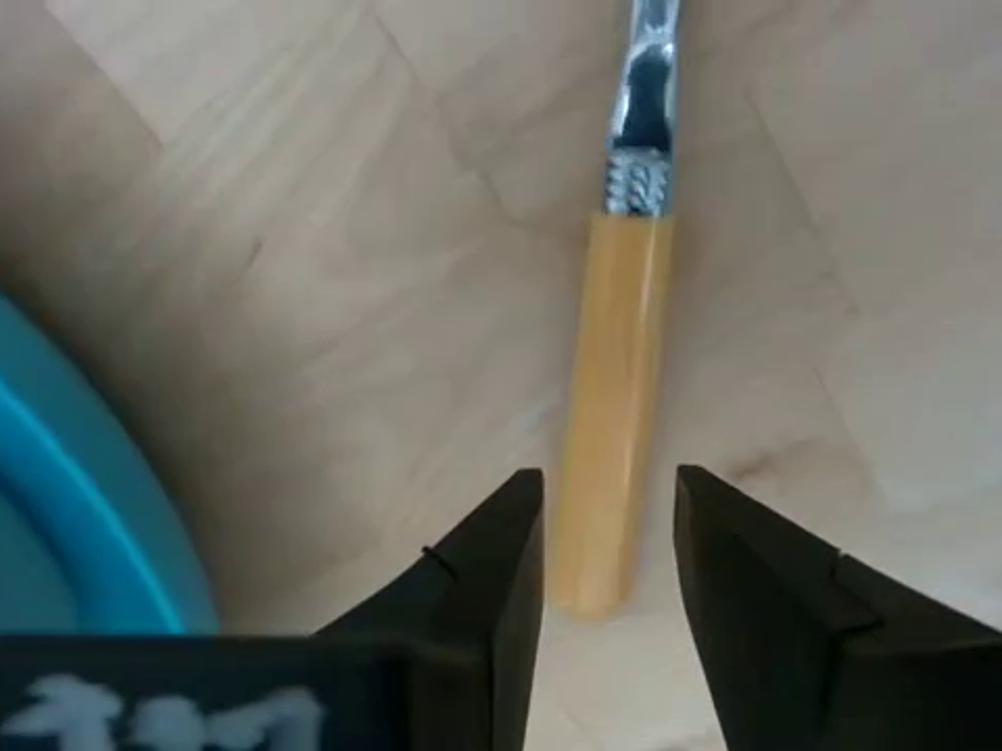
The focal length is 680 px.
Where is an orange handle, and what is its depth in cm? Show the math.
Position in the image: (614, 382)
Edges: (570, 412), (651, 422)
Apparent size = √((651 − 570)² + (422 − 412)²) = 82 px
Actual size ≈ 1.6 cm
Depth = focal length × actual size / apparent size = 680 × 1.6 / 82 = 13.3 cm
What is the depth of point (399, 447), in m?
0.149
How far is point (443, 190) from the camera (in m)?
0.122
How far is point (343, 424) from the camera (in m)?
0.147
